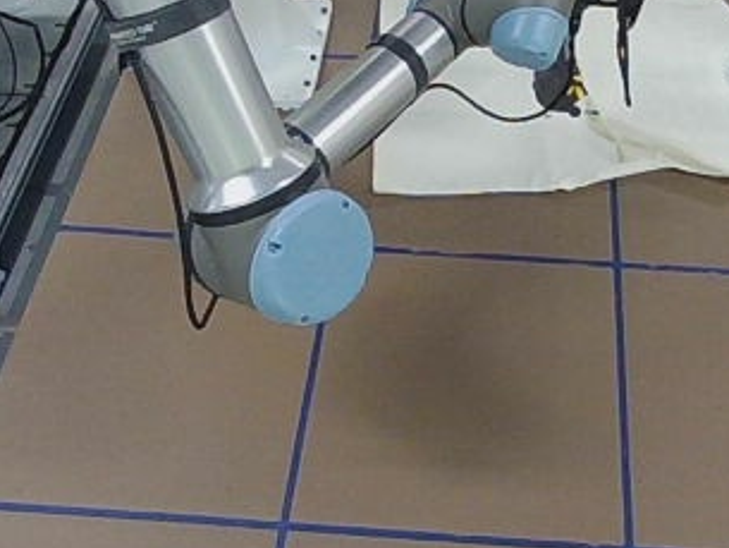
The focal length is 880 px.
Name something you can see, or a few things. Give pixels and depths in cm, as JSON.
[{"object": "black aluminium frame rail", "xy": [32, 87], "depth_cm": 244.8}]
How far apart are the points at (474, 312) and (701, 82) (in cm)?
58.7
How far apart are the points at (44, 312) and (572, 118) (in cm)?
82.6
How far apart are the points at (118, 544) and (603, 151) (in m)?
0.863
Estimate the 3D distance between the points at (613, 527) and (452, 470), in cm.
19.8
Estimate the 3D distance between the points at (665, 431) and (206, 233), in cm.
63.4
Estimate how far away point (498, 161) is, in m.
1.349
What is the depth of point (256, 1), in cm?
136.2
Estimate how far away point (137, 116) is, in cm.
139.7
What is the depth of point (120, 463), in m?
1.065
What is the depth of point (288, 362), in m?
1.148
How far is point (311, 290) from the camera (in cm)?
73.4
